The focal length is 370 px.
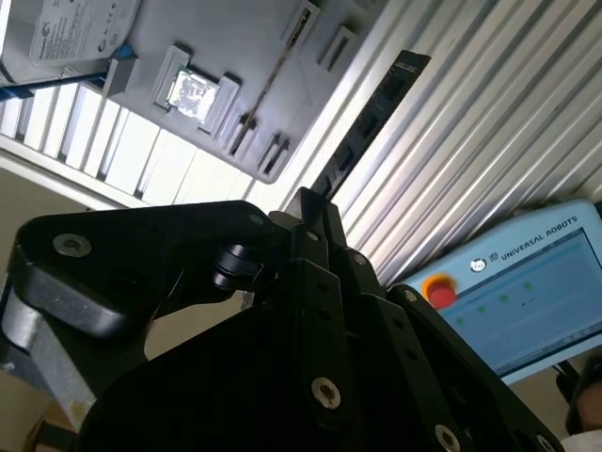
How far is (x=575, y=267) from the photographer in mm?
401

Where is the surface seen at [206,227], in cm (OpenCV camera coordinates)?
(-2.4, 0.1, 9.6)

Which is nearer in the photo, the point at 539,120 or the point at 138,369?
the point at 138,369

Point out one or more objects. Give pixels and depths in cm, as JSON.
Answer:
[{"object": "ram", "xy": [372, 118], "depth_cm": 14.6}, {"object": "teach pendant", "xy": [526, 292], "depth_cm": 41.7}]

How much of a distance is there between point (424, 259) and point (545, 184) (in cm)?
14.7

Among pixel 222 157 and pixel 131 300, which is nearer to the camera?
pixel 131 300

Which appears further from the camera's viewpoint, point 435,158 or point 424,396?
point 435,158

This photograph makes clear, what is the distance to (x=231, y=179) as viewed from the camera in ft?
1.249

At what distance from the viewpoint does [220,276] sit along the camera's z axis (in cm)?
10.4

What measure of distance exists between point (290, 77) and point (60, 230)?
0.288 m

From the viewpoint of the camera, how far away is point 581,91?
1.128 feet

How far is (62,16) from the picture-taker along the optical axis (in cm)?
21.3

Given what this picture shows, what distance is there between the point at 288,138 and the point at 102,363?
0.308 m

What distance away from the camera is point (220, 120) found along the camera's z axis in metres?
0.335

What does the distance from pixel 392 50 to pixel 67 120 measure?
0.308m

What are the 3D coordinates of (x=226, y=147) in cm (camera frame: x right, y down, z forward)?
(-7.0, -7.4, 35.2)

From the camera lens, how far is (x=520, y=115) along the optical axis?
1.159 ft

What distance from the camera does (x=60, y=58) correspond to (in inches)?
9.10
